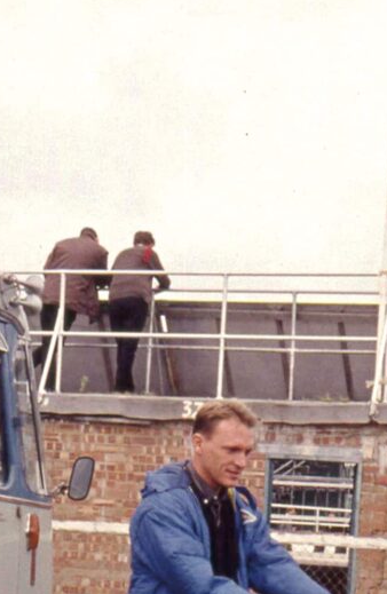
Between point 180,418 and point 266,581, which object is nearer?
point 266,581

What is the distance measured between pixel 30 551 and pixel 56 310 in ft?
26.7

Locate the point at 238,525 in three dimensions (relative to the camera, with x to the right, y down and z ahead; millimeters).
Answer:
(143, 726, 5651)

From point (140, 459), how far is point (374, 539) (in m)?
2.46

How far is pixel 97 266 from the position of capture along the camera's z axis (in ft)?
61.9

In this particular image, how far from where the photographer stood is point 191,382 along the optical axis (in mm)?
21238

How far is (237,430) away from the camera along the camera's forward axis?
5.44m

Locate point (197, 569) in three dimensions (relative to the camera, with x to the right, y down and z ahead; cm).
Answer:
(1, 81, 527)

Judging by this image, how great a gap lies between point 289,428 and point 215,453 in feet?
37.6

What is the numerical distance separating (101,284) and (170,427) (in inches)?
119

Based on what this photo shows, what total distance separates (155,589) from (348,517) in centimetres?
1132

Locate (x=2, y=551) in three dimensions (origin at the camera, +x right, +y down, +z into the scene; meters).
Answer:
(-1.15, 1.53, 10.72)

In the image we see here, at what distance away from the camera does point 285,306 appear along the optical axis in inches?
852

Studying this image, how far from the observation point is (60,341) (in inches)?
711

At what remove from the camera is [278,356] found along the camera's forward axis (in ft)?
69.8

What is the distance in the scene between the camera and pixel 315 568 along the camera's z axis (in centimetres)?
1684

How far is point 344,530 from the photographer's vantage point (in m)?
16.7

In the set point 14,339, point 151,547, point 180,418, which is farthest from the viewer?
point 180,418

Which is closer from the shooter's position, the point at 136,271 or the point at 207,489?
the point at 207,489

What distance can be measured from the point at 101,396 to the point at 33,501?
613cm

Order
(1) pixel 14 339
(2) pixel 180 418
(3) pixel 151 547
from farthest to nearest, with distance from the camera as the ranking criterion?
(2) pixel 180 418 > (1) pixel 14 339 > (3) pixel 151 547

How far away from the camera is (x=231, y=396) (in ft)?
68.8
